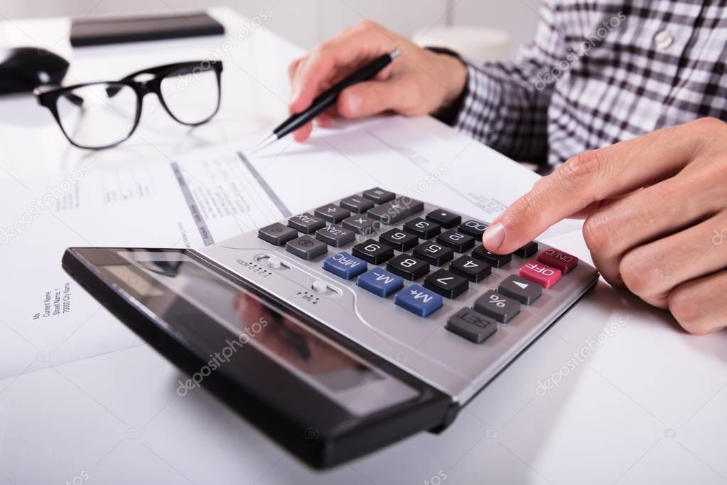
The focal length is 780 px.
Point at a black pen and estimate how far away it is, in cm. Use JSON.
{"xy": [327, 98], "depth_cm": 49.6}
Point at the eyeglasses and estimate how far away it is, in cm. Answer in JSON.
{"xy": [124, 102], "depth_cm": 57.5}
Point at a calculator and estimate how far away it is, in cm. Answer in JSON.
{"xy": [339, 318], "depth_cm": 29.5}
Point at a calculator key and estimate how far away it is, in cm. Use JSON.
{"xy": [396, 210], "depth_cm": 35.7}
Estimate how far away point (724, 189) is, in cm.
32.0
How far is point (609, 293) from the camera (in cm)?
33.2
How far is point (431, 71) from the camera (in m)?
0.552
